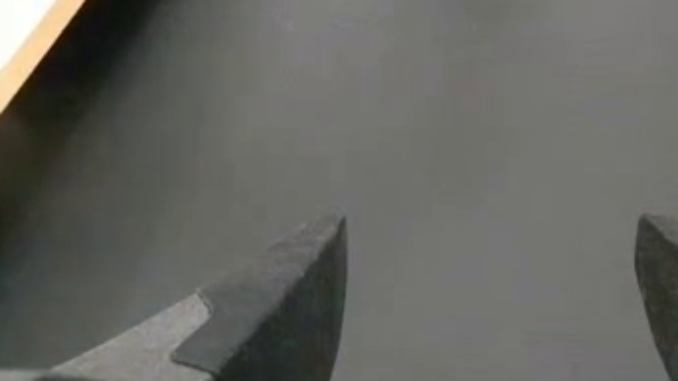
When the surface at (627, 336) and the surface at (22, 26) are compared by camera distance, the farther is the surface at (22, 26).
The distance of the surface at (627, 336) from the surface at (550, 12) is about 15 cm.
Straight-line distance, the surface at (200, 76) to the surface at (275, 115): 5 cm.
